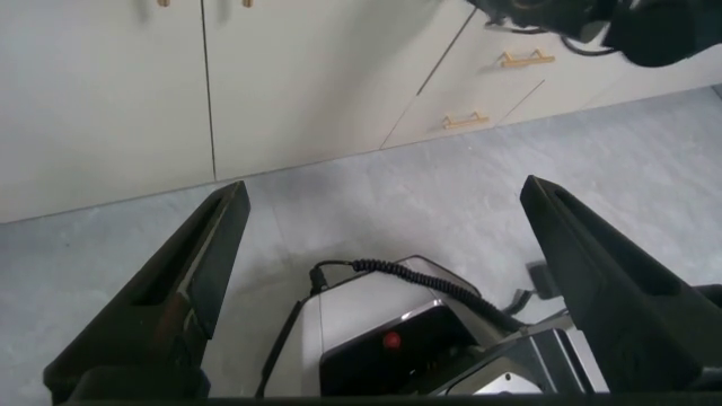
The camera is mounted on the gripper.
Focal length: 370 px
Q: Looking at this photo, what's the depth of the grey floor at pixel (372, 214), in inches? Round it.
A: The depth is 36 inches.
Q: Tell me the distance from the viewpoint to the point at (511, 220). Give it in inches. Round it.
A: The depth is 42 inches.
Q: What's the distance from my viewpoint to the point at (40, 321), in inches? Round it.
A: Roughly 25 inches from the viewpoint.
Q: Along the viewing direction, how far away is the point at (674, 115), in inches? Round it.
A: Estimated at 59 inches.
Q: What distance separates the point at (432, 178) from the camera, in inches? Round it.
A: The camera is 39 inches from the point at (432, 178).
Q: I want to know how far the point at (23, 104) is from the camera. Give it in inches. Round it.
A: 14 inches, roughly.
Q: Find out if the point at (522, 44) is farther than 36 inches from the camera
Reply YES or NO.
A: NO
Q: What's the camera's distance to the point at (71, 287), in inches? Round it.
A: About 26 inches.
